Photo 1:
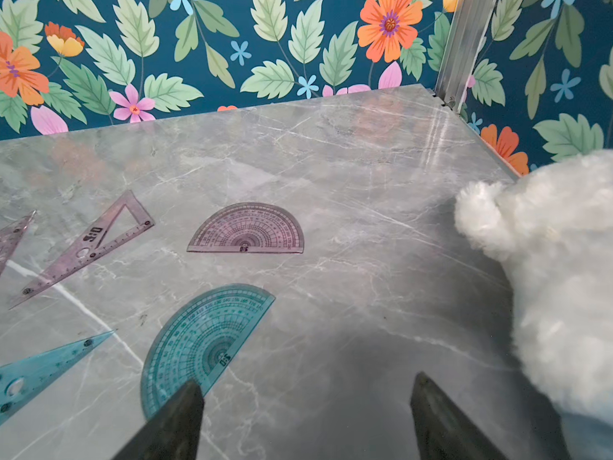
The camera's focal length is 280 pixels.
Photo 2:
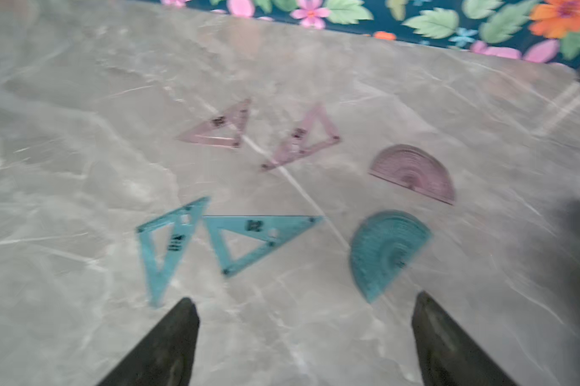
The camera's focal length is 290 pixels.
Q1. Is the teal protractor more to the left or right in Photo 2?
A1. right

